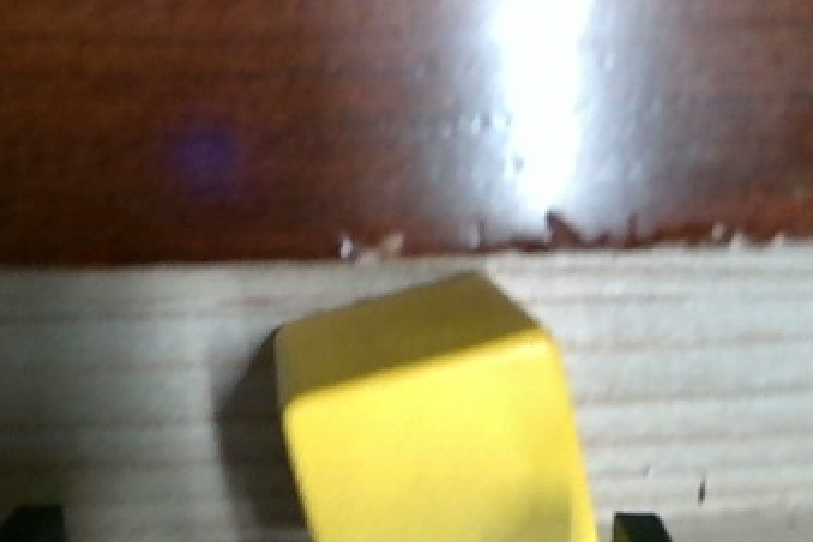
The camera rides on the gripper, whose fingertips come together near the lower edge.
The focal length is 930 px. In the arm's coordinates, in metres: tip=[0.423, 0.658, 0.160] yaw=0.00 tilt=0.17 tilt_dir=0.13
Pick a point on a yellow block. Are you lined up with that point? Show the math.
Yellow block: at (428, 411)
Spot straight below the gripper: (347, 535)
Error right in the picture ≈ 0.013 m
Error up in the picture ≈ 0.025 m
Picture right, in the arm's axes = (cos(yaw), sin(yaw)) = (cos(0.00), sin(0.00)) = (1.000, 0.000)
Picture up, in the arm's axes = (-sin(yaw), cos(yaw)) = (0.000, 1.000)
Move = error right × picture right + error up × picture up = 0.013 × (1.000, 0.000) + 0.025 × (0.000, 1.000) = (0.013, 0.025) m
Goal = tip + move = (0.423, 0.658) + (0.013, 0.025) = (0.436, 0.683) m
Distance to move = √(0.013² + 0.025²) = 0.028 m
Lined up (within 0.02 m)? 0.028 ≥ 0.02, so no
